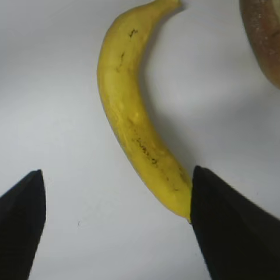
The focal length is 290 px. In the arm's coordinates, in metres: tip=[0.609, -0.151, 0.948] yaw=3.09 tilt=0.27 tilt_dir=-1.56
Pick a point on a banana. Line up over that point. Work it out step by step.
Banana: pixel (133, 116)
Spot straight below the gripper: (117, 137)
Offset right in the image ≈ 0.014 m
Offset up in the image ≈ 0.018 m
Image right, in the arm's axes = (cos(yaw), sin(yaw)) = (cos(3.09), sin(3.09)) = (-0.999, 0.052)
Image up, in the arm's axes = (-sin(yaw), cos(yaw)) = (-0.052, -0.999)
Move = offset right × image right + offset up × image up = 0.014 × (-0.999, 0.052) + 0.018 × (-0.052, -0.999) = (-0.015, -0.017) m
New position = tip + move = (0.609, -0.151) + (-0.015, -0.017) = (0.594, -0.168) m
Length of the move = √((-0.015)² + (-0.017)²) = 0.023 m
Lined up already (within 0.02 m)? 0.023 ≥ 0.02, so no
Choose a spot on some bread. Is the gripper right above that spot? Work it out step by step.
Bread: pixel (276, 41)
Spot straight below the gripper: (117, 137)
Offset right in the image ≈ 0.117 m
Offset up in the image ≈ 0.076 m
Image right, in the arm's axes = (cos(yaw), sin(yaw)) = (cos(3.09), sin(3.09)) = (-0.999, 0.052)
Image up, in the arm's axes = (-sin(yaw), cos(yaw)) = (-0.052, -0.999)
Move = offset right × image right + offset up × image up = 0.117 × (-0.999, 0.052) + 0.076 × (-0.052, -0.999) = (-0.121, -0.070) m
New position = tip + move = (0.609, -0.151) + (-0.121, -0.070) = (0.488, -0.221) m
Length of the move = √((-0.121)² + (-0.070)²) = 0.140 m
Lined up (within 0.02 m)? 0.140 ≥ 0.02, so no
